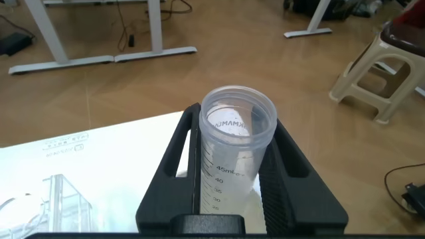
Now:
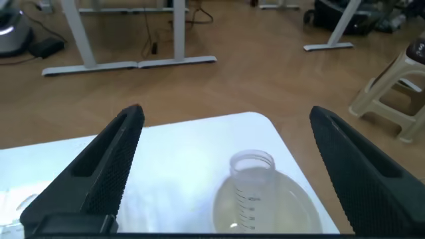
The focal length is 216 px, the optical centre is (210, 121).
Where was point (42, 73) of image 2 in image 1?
[9, 71]
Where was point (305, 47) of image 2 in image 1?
[285, 34]
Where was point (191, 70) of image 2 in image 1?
[170, 61]
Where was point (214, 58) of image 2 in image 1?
[194, 49]
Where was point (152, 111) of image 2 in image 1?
[130, 106]
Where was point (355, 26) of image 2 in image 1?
[333, 11]
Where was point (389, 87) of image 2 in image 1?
[366, 70]
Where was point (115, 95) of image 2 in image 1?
[91, 91]
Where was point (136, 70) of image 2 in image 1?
[112, 64]
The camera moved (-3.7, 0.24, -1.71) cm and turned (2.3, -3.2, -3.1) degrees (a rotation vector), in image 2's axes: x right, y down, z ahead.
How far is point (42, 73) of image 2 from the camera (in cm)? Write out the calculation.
In image 1: (9, 71)
Lens distortion: small
Without the rotation = (9, 71) rotated by (-2.3, 3.2, 3.1) degrees = (35, 72)
Disparity in x = 35 - 42 = -7 px, too small to triangulate
Depth by eye ≈ 137.7 cm
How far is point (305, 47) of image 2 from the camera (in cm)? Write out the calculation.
In image 1: (285, 34)
Lens distortion: small
Without the rotation = (285, 34) rotated by (-2.3, 3.2, 3.1) degrees = (302, 47)
Disparity in x = 302 - 305 = -3 px, too small to triangulate
Depth by eye ≈ 197.9 cm
